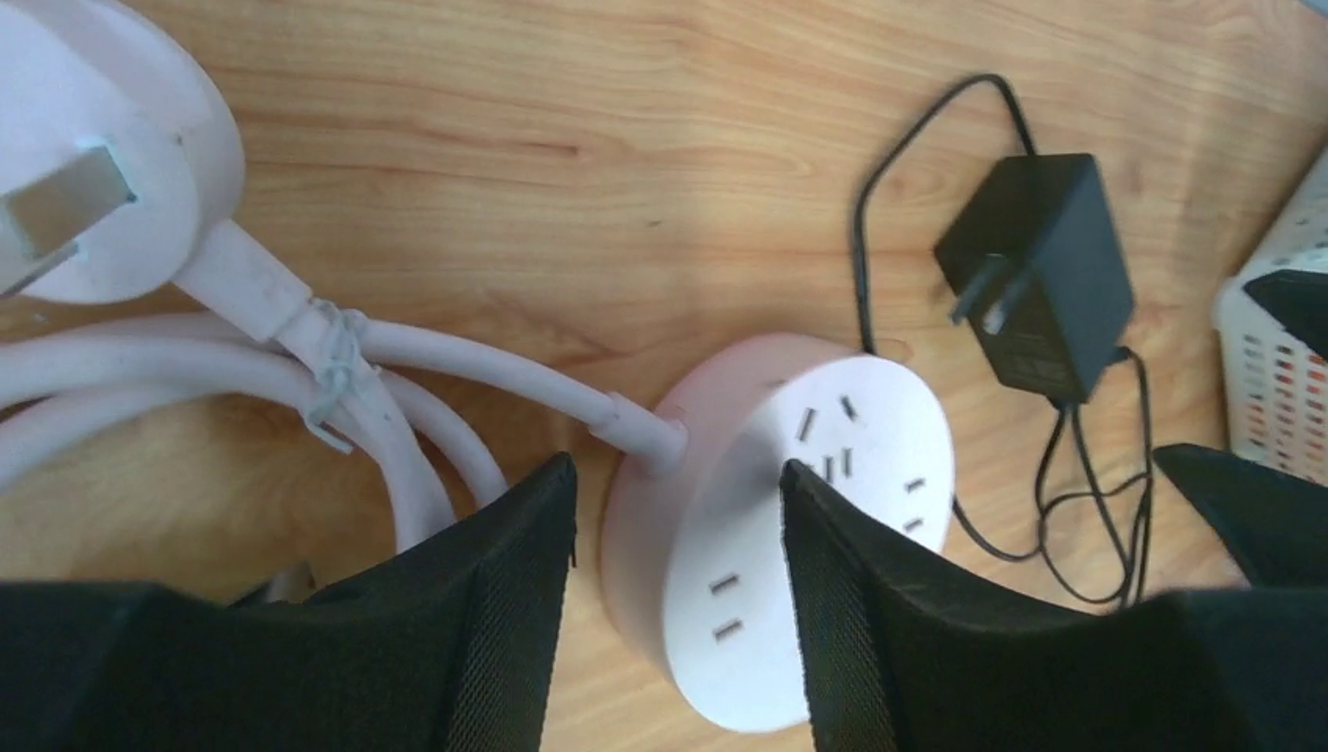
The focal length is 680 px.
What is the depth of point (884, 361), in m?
0.165
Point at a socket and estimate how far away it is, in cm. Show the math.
Position in the image: (790, 398)
Opposite edges: (654, 662), (889, 362)
Apparent span = sqrt((889 - 654)^2 + (662 - 362)^2) = 381 px
Real span ≈ 8.9 cm
Distance from the camera = focal length * real span / apparent span = 680 * 8.9 / 381 = 15.9 cm
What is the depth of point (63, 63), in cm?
7.3
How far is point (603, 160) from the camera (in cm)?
14.1
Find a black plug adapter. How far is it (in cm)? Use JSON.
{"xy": [1031, 259], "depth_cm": 18.7}
